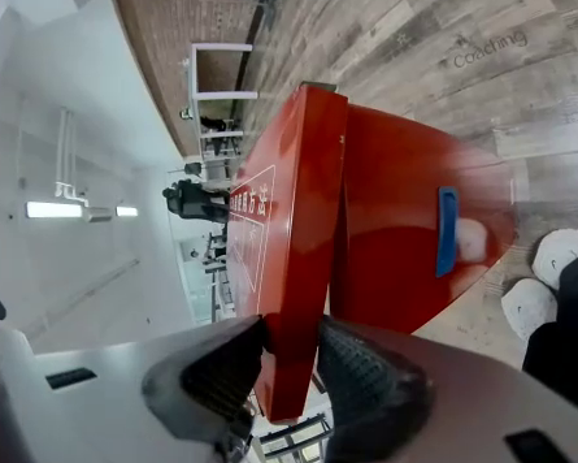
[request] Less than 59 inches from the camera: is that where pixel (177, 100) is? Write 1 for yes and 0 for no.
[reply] 0
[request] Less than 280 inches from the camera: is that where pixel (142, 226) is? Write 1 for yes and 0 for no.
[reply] 1
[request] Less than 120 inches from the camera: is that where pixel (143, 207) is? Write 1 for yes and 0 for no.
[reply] 0
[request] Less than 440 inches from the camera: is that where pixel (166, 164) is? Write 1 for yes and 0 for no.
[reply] 1
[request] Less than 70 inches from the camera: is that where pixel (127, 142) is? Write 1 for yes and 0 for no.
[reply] 0
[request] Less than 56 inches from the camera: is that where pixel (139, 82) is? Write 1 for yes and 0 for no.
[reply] 0
